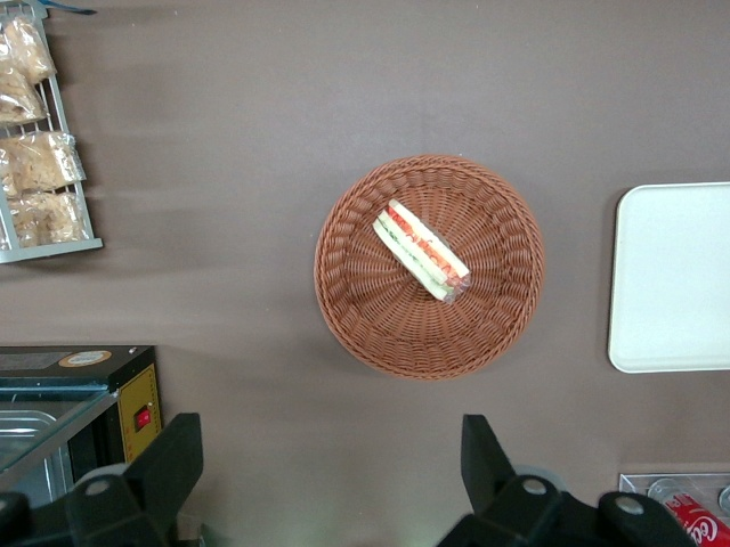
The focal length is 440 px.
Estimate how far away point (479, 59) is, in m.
0.569
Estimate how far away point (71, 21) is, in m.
0.571
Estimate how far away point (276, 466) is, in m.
0.682
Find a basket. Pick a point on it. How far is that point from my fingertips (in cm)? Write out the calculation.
Where the fingertips would meet: pixel (335, 421), depth ≈ 16.3 cm
Basket: pixel (404, 333), depth ≈ 62.5 cm
Forward = object depth - fingertip depth = 62.5 - 16.3 = 46.2 cm
Right of the fingertips ≈ 6.3 cm
Down from the fingertips ≈ 2.4 cm
Straight-line distance = sqrt(forward^2 + right^2 + down^2) = sqrt(46.2^2 + 6.3^2 + 2.4^2) = 46.7 cm
